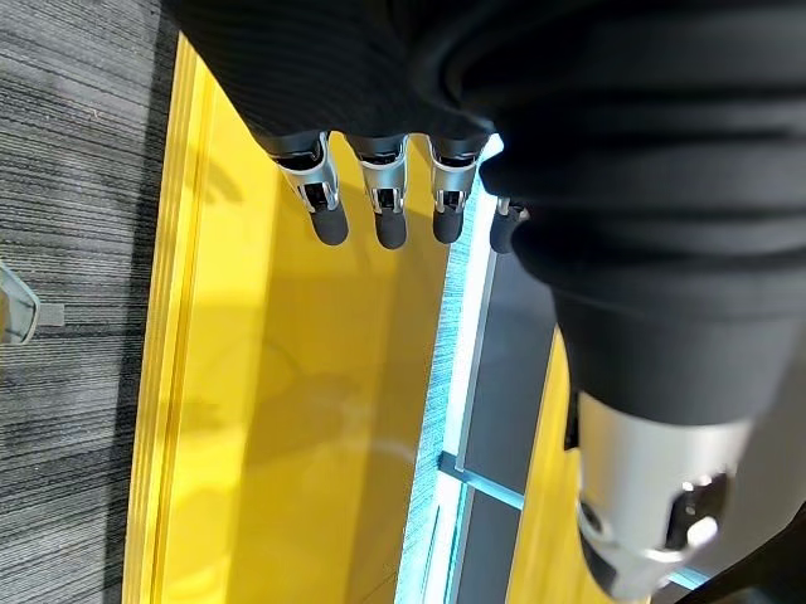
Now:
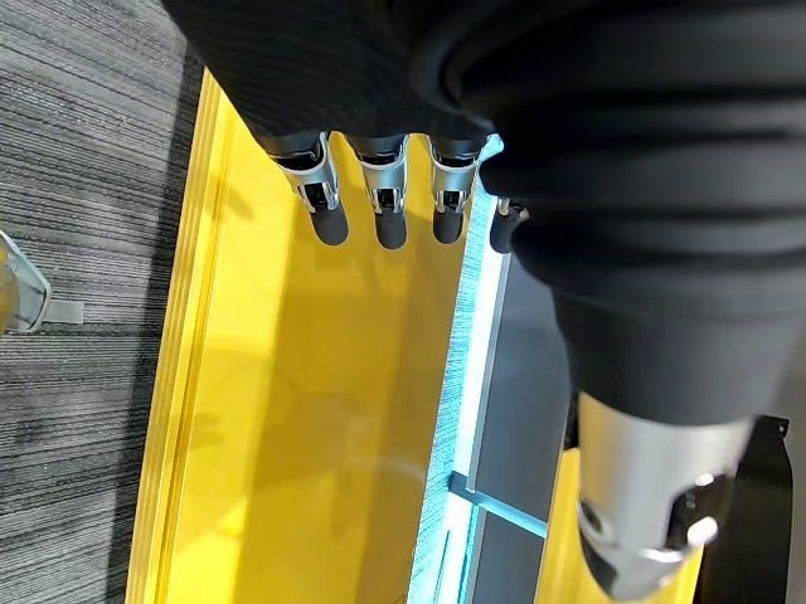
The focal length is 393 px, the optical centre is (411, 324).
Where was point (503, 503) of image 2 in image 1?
[490, 481]
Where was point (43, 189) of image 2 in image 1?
[14, 190]
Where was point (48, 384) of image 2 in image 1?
[33, 387]
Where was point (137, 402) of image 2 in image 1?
[124, 400]
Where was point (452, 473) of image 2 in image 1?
[442, 453]
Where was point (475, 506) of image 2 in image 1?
[464, 484]
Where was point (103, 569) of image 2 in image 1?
[100, 561]
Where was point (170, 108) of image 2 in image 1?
[143, 99]
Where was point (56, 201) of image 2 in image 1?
[28, 203]
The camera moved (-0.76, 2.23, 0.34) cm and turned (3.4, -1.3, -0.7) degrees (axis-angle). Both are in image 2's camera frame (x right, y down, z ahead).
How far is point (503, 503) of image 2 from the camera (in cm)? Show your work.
Match in image 1: (490, 481)
Lens distortion: small
Without the rotation = (490, 481) rotated by (-3.4, 1.3, 0.7) degrees = (499, 511)
Parallax in y = 511 − 503 = 8 px, too small to triangulate
Depth ≈ 108.1 cm
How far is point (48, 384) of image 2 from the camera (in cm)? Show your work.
Match in image 1: (33, 387)
Lens distortion: small
Without the rotation = (33, 387) rotated by (-3.4, 1.3, 0.7) degrees = (45, 405)
Parallax in y = 405 − 384 = 21 px
Pixels from centre = 405 − 324 = 81 px
Depth = (focal length × move down − pixels from centre × move ahead) / parallax = (393 × 2.23 − 81 × 0.34) / 21 = (876.39 − 27.54) / 21 = 848.85 / 21 = 40.4 cm
